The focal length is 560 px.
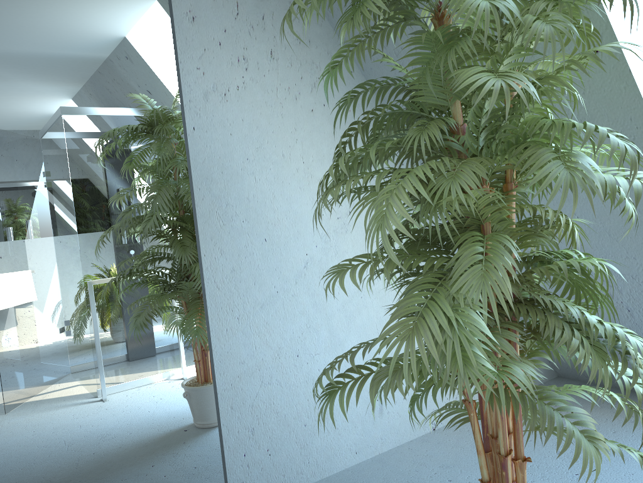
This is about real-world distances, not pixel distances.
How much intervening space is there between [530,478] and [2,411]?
1.99 meters

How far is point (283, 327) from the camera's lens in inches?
93.0

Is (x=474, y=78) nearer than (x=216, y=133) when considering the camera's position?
Yes

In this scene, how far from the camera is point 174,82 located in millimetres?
2127

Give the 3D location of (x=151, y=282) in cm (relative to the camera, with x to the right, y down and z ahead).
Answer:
(-63, 15, 206)

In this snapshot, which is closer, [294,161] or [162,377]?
[162,377]

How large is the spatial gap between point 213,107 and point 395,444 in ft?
5.84

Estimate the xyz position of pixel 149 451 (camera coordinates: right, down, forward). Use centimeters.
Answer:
(-63, 77, 205)

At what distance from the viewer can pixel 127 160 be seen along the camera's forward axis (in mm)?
2022

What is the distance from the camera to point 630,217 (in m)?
1.33

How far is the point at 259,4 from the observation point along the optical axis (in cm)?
232

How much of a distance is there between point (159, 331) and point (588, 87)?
178 cm

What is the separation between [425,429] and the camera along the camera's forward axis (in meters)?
2.82

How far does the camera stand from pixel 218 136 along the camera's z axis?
2.21 m

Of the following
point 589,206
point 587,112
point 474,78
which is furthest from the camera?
point 589,206

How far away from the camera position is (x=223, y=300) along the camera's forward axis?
2.21 metres

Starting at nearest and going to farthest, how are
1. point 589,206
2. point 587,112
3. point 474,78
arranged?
1. point 474,78
2. point 587,112
3. point 589,206

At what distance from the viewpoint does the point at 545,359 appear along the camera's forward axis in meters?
3.40

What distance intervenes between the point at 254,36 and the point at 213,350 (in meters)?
1.29

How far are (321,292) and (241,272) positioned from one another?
403 millimetres

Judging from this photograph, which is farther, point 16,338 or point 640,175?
point 16,338

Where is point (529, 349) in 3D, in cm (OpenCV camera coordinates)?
(55, 29, 147)

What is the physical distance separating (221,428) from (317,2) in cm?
163
